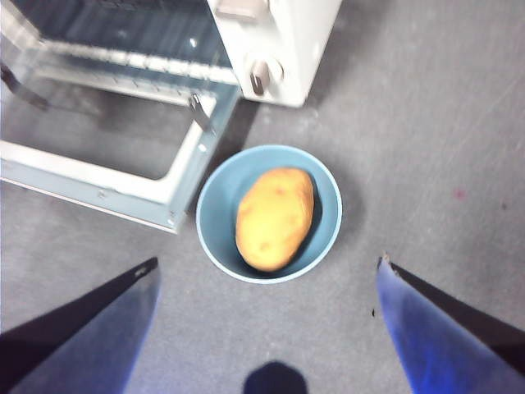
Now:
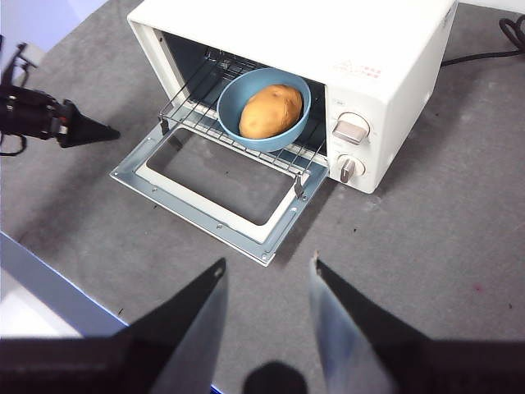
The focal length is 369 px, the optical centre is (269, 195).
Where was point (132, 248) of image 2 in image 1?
[2, 251]
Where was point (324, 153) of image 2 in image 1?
[228, 65]
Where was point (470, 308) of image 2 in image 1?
[454, 221]
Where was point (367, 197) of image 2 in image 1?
[299, 113]
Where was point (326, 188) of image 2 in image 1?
[245, 114]
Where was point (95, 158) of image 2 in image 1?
out of view
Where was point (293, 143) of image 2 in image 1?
[183, 58]
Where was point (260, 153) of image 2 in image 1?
[149, 87]
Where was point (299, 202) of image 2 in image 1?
[209, 137]
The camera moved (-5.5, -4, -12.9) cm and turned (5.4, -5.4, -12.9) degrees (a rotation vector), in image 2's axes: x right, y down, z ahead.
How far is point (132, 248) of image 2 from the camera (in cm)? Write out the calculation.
Match in image 1: (2, 251)
Lens distortion: small
Without the rotation = (2, 251) rotated by (-5.4, 5.4, 12.9) degrees = (40, 228)
Shift in x = 40 - 132 = -92 px
Pixels from centre = 40 - 269 = -229 px
Depth = (focal length · move right - pixels from centre · move ahead) / shift = (369 · (-5.5) - (-229) · (-12.9)) / (-92) = (-2029.5 - 2954.1) / (-92) = -4983.6 / (-92) = 54.2 cm
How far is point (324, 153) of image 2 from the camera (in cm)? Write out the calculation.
Match in image 1: (228, 65)
Lens distortion: small
Without the rotation = (228, 65) rotated by (-5.4, 5.4, 12.9) degrees = (289, 101)
Shift in y = 101 - 153 = -52 px
Pixels from centre = 101 - 195 = -94 px
Depth = (focal length · move down - pixels from centre · move ahead) / shift = (369 · (-4) - (-94) · (-12.9)) / (-52) = (-1476 - 1212.6) / (-52) = -2688.6 / (-52) = 51.7 cm
